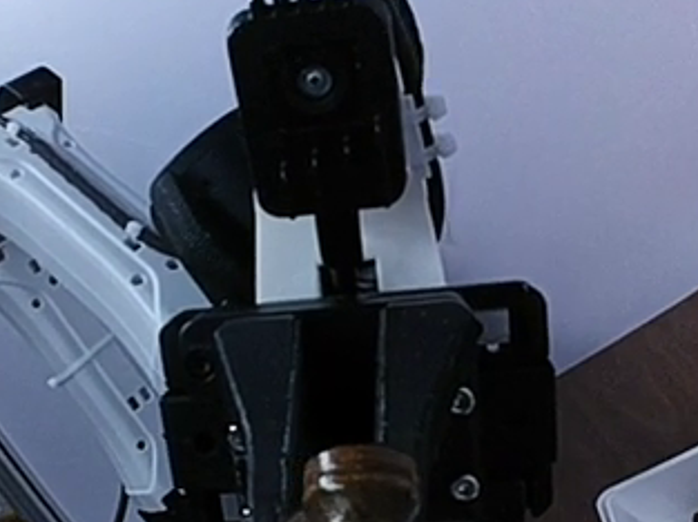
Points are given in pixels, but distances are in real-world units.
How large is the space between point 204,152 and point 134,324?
11.5cm

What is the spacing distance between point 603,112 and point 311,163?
1.864 feet

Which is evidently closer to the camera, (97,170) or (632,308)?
(97,170)

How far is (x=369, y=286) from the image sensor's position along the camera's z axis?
19.5 centimetres

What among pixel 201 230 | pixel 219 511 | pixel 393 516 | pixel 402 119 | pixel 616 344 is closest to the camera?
pixel 393 516

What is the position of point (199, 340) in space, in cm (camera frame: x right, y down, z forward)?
(-3.7, 1.9, 18.3)

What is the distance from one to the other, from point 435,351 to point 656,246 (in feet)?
2.006

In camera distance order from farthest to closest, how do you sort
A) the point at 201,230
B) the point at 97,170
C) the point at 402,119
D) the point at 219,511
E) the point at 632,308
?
1. the point at 632,308
2. the point at 97,170
3. the point at 201,230
4. the point at 219,511
5. the point at 402,119

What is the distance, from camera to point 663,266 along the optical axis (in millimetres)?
701

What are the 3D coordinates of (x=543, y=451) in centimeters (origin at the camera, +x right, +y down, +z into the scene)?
(5.1, 5.0, 19.0)

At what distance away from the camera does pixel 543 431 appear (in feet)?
0.625

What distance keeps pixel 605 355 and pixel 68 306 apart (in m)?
0.449

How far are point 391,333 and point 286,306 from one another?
3.5 centimetres

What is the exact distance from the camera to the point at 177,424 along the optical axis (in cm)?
19.4

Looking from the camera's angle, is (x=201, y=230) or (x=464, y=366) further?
(x=201, y=230)

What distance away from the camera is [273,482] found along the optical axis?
0.416 feet

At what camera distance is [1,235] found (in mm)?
419

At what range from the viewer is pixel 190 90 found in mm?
643

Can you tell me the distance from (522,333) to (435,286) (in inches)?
1.01

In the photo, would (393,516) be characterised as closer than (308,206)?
Yes

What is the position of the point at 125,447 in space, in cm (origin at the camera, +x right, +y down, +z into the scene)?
(-14.0, 11.7, 45.3)

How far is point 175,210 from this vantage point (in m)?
0.270

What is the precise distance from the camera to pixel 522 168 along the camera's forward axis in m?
0.674
